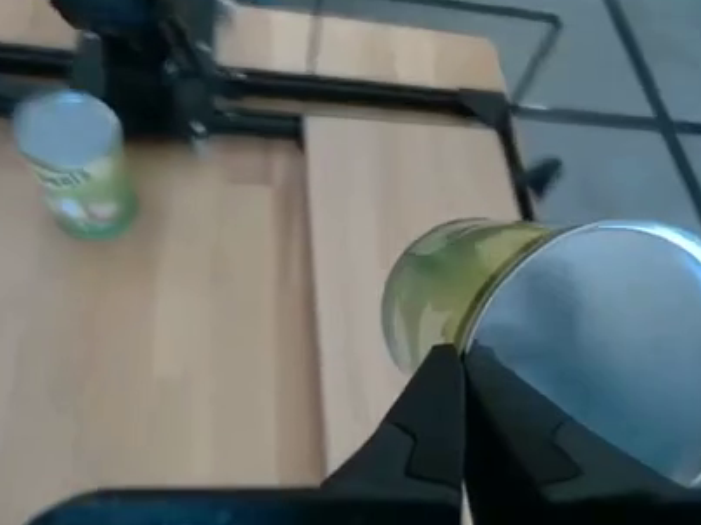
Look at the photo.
1. Please tell me how long the can located at 65,124 is.
A) 11.8 cm B) 18.7 cm
A)
